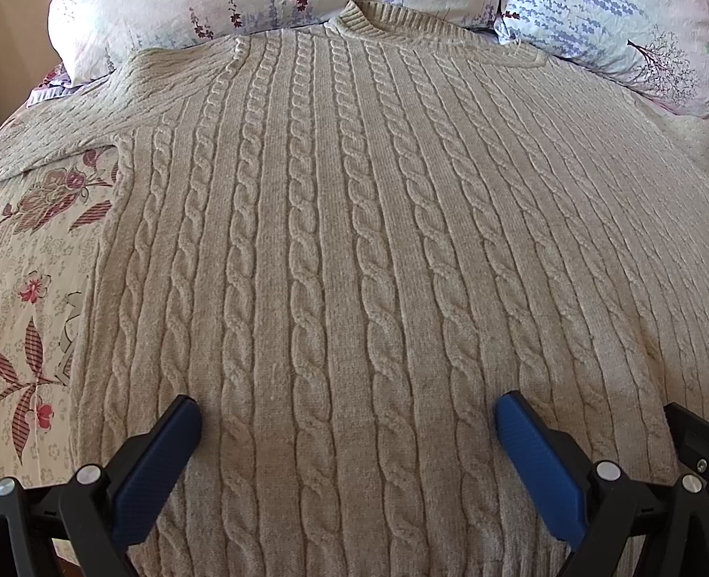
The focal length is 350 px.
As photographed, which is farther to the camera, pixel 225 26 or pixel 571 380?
pixel 225 26

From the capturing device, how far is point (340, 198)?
15.9cm

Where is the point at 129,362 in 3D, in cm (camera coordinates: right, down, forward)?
(-8.9, 2.9, 11.6)

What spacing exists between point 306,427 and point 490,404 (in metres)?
0.064

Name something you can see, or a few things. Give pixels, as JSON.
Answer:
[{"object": "beige cable-knit sweater", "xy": [351, 247]}]

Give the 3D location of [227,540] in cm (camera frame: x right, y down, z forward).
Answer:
(-4.1, 8.1, 8.6)

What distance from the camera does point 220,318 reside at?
0.128m

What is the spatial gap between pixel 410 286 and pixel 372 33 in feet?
0.956

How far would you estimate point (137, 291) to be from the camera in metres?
0.132

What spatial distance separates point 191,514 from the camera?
0.293 ft

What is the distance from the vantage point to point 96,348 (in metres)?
0.117

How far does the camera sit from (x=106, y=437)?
9.9 cm

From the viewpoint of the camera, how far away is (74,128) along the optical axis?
22.3cm

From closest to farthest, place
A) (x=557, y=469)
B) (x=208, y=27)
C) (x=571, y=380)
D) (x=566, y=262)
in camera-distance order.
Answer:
1. (x=557, y=469)
2. (x=571, y=380)
3. (x=566, y=262)
4. (x=208, y=27)

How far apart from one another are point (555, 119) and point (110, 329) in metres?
0.313

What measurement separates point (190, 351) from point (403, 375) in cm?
7.9

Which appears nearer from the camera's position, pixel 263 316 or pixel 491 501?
pixel 491 501

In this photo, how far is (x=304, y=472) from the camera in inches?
3.93
